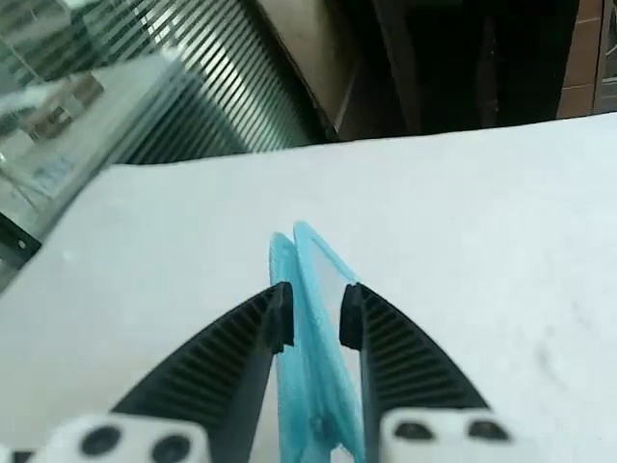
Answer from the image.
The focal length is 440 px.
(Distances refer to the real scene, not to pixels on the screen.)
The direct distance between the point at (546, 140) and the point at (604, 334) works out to 196 mm.
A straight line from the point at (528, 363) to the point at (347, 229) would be 202 mm long.
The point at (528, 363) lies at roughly 314 mm from the camera.
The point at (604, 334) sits 307 mm from the camera.
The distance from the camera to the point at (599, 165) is 385 mm.
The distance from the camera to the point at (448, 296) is 365 mm.
